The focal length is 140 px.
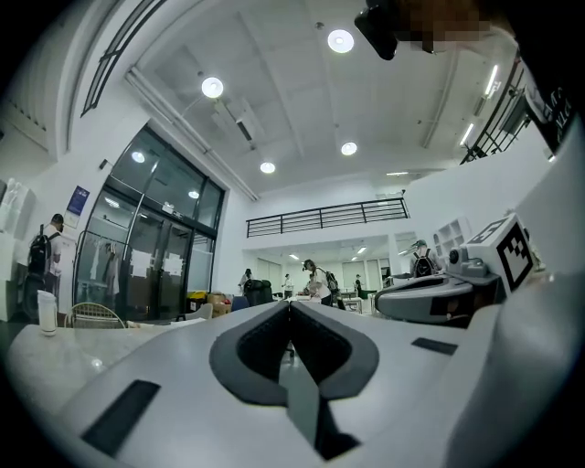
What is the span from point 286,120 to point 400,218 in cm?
487.2

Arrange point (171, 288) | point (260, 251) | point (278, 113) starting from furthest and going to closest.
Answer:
point (260, 251), point (278, 113), point (171, 288)

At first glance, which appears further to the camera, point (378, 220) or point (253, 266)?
point (253, 266)

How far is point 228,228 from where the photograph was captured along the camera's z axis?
462.3 centimetres

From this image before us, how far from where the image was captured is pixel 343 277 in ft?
24.057

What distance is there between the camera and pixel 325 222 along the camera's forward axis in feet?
15.223

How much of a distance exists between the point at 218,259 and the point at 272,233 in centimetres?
212.3

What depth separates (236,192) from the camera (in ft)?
16.934

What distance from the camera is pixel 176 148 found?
112.79 inches

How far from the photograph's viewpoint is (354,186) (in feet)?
15.601

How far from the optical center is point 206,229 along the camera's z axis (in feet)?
12.843

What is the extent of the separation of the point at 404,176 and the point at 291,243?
6.071m

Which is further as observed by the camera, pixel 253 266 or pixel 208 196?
pixel 253 266

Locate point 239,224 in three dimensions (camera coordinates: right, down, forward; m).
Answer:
(-1.934, -0.384, 5.179)

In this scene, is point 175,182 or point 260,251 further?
point 260,251

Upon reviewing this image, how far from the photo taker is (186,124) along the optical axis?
247.2cm

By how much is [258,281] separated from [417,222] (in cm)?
468.8

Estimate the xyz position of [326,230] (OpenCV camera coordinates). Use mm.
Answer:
(1271, -116, 4526)

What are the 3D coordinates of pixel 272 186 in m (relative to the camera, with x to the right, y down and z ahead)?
(-0.695, -2.062, 5.795)

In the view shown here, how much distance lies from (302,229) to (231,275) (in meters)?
2.923

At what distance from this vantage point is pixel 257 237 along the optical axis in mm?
5295

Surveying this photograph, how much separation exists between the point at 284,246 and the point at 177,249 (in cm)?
330.5

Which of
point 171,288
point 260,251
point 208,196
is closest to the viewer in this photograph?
point 171,288
